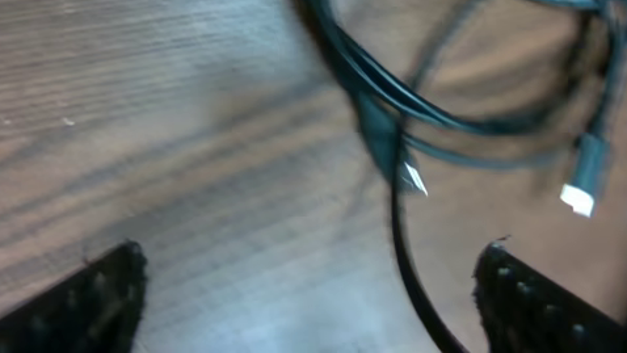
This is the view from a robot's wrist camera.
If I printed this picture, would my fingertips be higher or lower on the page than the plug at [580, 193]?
lower

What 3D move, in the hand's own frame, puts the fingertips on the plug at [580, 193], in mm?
117 to the right, 41 down, 83 forward

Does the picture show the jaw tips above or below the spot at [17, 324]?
above

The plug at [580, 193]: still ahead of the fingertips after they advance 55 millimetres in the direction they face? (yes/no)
yes

